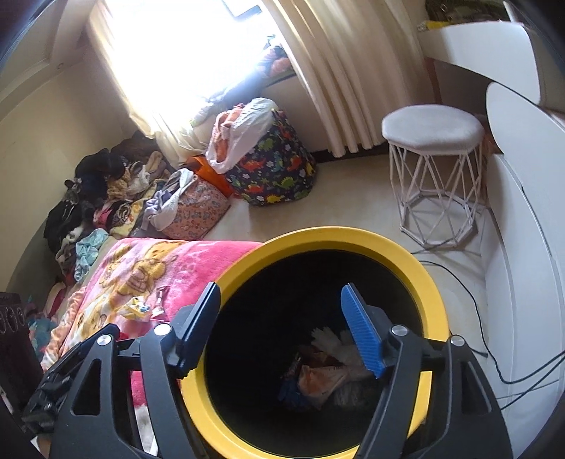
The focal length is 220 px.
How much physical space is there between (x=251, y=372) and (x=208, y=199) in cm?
140.1

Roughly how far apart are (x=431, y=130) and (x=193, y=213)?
141.4 centimetres

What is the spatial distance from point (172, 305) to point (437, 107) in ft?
3.091

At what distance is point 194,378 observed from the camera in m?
0.180

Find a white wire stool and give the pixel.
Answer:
[434, 170]

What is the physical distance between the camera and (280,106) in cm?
120.3

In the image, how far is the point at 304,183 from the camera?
1247 mm

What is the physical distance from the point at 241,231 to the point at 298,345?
1.033 meters

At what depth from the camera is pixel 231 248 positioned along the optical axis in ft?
1.246

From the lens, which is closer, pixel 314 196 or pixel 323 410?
pixel 323 410

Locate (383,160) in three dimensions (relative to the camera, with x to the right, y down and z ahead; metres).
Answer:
(0.618, -0.434, 1.160)

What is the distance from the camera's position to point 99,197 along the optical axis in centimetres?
128.3

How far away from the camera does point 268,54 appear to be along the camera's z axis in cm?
100.7

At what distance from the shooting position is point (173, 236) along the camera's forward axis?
1.400 metres

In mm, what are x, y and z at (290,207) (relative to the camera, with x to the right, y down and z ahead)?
(57, -143, 1270)

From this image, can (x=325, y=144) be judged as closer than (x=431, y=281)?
No

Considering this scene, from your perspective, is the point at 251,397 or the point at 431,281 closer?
the point at 431,281

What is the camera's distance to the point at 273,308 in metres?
0.298
